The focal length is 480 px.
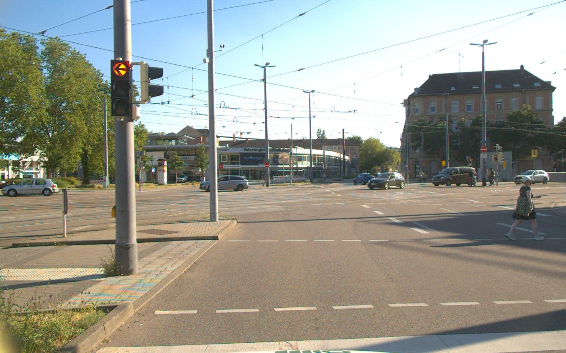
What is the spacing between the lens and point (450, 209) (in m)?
21.7

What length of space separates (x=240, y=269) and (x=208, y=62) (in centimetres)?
850

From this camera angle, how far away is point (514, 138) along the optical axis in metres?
77.8

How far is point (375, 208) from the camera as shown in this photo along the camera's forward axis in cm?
2133

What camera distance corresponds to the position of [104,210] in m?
22.4

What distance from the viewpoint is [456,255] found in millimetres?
9518

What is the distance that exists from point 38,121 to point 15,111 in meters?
8.19

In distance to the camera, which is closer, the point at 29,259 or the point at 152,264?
the point at 152,264

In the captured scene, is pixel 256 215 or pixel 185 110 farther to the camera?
pixel 185 110

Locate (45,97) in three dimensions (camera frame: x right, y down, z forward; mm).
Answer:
(-30619, -9171, 60245)

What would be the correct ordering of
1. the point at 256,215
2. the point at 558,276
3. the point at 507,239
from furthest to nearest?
the point at 256,215 > the point at 507,239 > the point at 558,276

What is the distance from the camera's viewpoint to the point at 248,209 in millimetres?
21042

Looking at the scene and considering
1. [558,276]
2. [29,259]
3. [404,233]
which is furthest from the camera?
[404,233]

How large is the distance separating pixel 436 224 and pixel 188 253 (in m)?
9.06

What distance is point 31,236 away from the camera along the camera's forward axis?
41.7 feet

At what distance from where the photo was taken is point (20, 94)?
215 ft

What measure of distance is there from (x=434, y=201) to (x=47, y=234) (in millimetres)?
19058

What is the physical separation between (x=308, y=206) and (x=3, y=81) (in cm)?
4708

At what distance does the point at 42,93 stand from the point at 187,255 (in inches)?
2335

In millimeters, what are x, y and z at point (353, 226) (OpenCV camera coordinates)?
(2041, 1568, 14849)

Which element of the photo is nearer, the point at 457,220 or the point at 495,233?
the point at 495,233

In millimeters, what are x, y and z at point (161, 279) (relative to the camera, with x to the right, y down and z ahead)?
(-1868, 1496, 7051)

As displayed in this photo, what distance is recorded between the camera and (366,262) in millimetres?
8583
